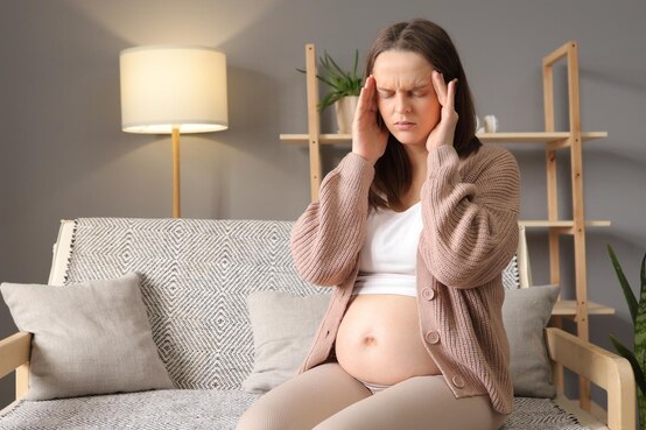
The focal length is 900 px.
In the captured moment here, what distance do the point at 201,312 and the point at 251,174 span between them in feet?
4.00

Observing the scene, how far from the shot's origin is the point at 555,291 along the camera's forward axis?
2410 mm

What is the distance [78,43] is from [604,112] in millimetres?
2138

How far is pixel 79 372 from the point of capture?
7.49ft

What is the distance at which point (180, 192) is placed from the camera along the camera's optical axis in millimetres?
3557

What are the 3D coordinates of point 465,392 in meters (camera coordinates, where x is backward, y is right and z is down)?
(-1.66, 0.26, 0.32)

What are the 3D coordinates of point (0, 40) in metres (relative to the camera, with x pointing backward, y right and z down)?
(-3.57, -1.28, -0.70)

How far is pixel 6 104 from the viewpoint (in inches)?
141

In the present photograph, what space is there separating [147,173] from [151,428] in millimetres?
1792

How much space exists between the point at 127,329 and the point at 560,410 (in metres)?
1.11

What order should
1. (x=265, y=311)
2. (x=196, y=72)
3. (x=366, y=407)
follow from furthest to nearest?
(x=196, y=72), (x=265, y=311), (x=366, y=407)

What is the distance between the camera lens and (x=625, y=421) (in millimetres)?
1842

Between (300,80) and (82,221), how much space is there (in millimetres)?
1310

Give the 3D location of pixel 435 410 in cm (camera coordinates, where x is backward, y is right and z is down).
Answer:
(-159, 20, 34)

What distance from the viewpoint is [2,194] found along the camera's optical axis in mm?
3577

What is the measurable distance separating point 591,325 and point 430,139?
6.97ft

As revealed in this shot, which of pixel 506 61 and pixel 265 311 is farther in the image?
pixel 506 61

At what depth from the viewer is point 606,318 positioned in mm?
3674

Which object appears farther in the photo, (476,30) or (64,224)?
(476,30)

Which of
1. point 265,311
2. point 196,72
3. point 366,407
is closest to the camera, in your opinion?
point 366,407

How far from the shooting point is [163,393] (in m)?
2.32

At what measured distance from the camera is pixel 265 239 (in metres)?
2.60

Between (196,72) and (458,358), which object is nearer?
(458,358)
